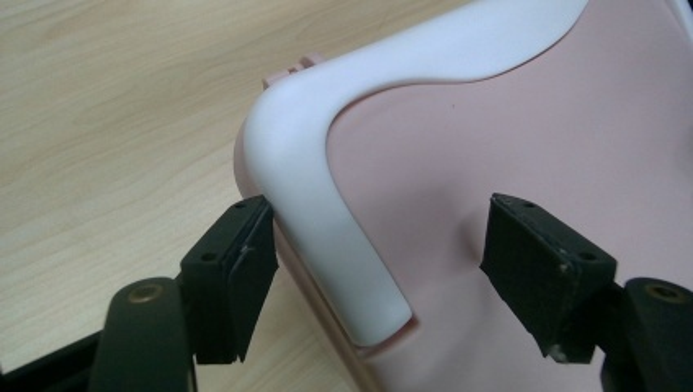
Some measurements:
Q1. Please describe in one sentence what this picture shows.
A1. The picture shows two black gripper fingers over a pink plastic object with a white curved handle, which rests on a light wood-grain surface.

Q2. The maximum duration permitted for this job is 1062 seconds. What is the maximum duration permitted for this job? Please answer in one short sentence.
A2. The maximum permitted duration is 1062 seconds.

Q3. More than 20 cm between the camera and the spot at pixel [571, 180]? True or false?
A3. False

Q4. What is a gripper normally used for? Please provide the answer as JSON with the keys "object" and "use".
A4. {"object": "gripper", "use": "grasping and holding objects"}

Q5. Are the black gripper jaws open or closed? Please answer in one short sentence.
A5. The black gripper jaws are open.

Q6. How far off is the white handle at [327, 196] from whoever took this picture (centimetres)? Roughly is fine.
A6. About 11 cm

